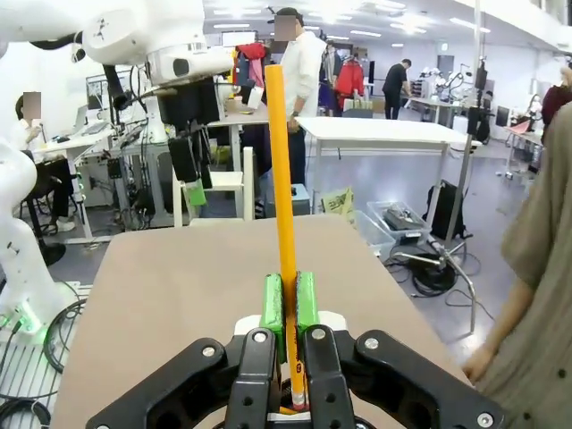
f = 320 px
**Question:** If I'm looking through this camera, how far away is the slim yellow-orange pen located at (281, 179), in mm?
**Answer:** 137 mm

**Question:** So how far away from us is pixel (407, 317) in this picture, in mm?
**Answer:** 507 mm

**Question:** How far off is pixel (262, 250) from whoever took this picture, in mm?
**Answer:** 684 mm

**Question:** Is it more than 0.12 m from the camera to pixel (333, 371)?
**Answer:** no

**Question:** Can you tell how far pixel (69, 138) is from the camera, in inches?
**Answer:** 77.2 in

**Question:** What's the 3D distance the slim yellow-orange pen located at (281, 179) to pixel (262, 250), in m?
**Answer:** 0.555 m

